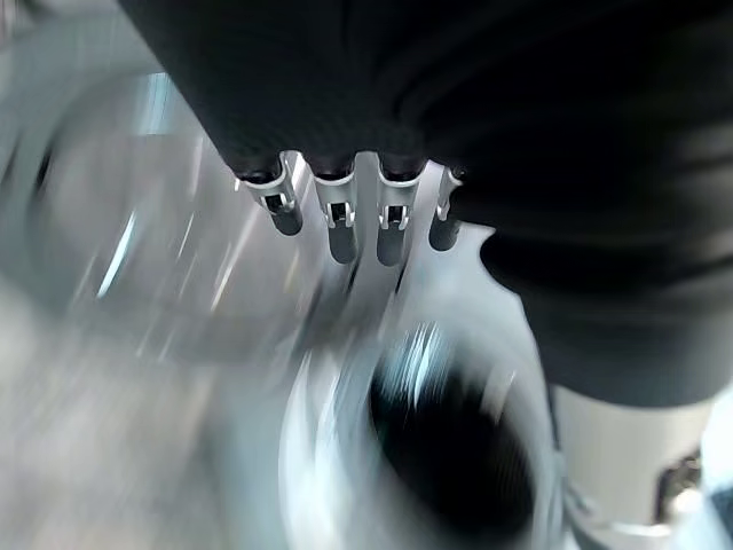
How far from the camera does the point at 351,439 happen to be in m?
0.529

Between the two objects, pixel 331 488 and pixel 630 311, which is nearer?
pixel 630 311

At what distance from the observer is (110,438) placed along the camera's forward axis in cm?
58.9

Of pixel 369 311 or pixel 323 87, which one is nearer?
pixel 323 87

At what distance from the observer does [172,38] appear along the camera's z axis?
6.6 centimetres

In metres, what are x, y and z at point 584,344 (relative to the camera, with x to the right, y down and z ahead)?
(0.045, 0.010, 0.076)

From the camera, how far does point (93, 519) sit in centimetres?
52.4

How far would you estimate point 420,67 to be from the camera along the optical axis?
0.060m

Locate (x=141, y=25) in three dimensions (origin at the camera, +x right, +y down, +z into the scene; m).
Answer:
(-0.044, -0.052, 0.068)

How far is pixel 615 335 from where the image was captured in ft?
0.228

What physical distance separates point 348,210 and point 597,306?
0.360 ft

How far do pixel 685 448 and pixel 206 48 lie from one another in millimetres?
158

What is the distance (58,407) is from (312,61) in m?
0.721

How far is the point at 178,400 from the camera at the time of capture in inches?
27.39

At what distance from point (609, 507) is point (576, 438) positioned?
0.031 m

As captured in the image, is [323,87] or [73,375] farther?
[73,375]

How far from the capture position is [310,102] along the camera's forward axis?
0.244 feet
